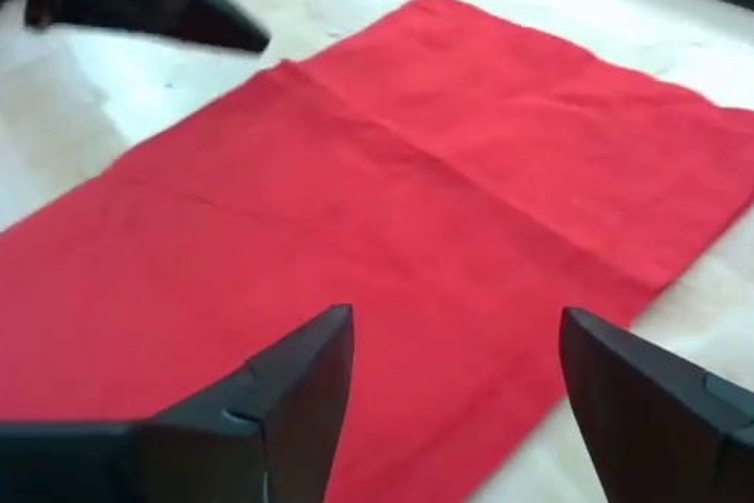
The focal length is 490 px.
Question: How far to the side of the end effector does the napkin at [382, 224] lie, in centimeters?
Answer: It's 2.5 cm to the left.

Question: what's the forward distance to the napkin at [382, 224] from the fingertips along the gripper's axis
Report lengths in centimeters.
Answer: Roughly 9.5 cm.

